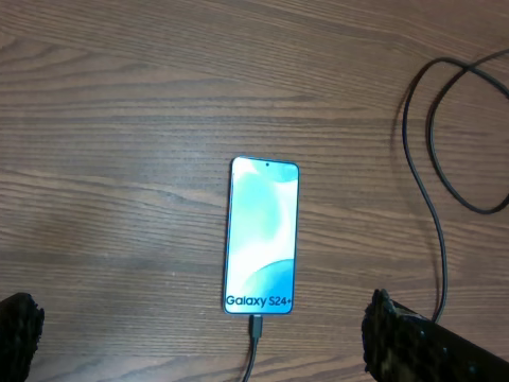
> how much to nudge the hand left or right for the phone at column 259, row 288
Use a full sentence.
The horizontal offset in the image from the tool tip to the phone is 5.3 cm right.
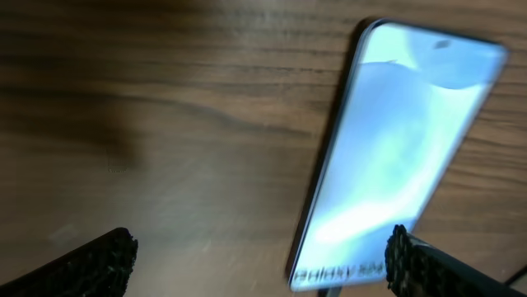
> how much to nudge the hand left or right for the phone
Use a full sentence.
The horizontal offset in the image from the tool tip to the phone is 7.1 cm right.
